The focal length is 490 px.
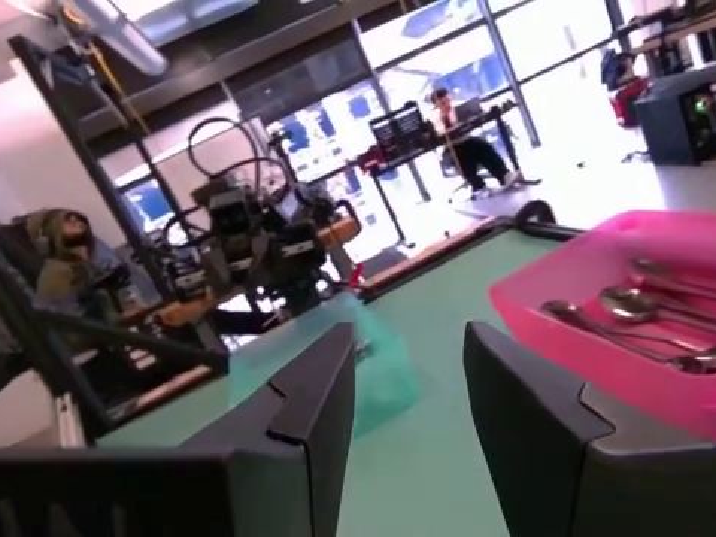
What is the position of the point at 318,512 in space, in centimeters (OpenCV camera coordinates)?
(-0.5, 3.3, 6.6)

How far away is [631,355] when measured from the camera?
0.30 meters

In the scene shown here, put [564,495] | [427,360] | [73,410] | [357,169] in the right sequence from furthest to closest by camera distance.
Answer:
[357,169] > [73,410] > [427,360] > [564,495]

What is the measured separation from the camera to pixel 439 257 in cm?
88.1

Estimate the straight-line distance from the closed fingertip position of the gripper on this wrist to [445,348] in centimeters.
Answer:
45.8

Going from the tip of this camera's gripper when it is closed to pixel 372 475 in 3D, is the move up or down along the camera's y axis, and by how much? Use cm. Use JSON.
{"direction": "down", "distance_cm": 15.4}

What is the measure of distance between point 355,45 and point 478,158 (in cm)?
121.9

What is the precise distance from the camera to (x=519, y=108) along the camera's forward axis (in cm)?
361.4

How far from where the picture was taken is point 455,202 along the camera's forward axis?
3459 millimetres

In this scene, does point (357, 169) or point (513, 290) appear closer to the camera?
point (513, 290)

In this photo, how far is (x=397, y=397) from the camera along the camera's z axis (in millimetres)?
475

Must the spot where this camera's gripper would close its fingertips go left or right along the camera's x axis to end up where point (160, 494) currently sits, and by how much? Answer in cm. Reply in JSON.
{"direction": "left", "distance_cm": 2.9}

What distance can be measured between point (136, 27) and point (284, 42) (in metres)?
0.96

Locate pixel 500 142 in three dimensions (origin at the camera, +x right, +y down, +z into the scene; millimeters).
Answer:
(990, -874, 3340)

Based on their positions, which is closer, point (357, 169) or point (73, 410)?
point (73, 410)

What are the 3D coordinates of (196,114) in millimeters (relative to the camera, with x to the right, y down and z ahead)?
(-1153, -1103, 3526)

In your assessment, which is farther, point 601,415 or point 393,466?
point 393,466

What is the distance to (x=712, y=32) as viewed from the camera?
242.6 cm

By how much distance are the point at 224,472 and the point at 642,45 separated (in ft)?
10.85

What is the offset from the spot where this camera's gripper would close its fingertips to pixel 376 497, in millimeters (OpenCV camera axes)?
(-1, 160, 270)

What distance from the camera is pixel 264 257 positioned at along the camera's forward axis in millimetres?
580

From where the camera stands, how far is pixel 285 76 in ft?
11.60

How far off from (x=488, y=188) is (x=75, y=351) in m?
3.09

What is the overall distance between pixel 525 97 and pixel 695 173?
1.45 meters

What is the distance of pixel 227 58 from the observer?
11.498ft

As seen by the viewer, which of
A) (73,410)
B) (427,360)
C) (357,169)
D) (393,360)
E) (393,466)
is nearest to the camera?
(393,466)

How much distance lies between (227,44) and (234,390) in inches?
135.74
